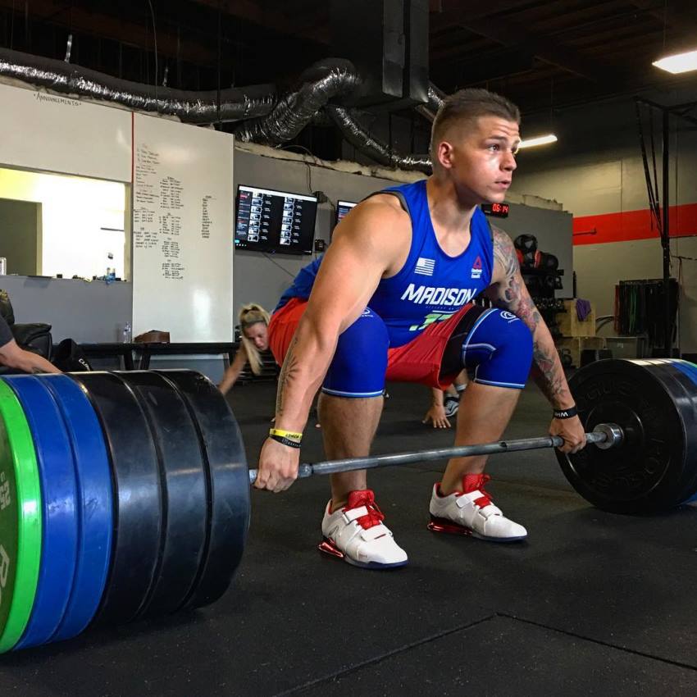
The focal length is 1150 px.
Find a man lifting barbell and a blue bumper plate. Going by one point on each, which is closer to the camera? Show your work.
Man lifting barbell: pixel (416, 332), depth ≈ 299.6 cm
Blue bumper plate: pixel (87, 503), depth ≈ 212.4 cm
Compare the depths: 212.4 < 299.6
Answer: blue bumper plate
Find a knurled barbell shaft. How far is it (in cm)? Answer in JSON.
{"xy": [446, 453], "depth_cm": 267.2}
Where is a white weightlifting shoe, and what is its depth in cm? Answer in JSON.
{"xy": [472, 513], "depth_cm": 291.6}
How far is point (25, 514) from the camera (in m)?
2.08
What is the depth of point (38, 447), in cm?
211.6
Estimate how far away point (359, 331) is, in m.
2.70
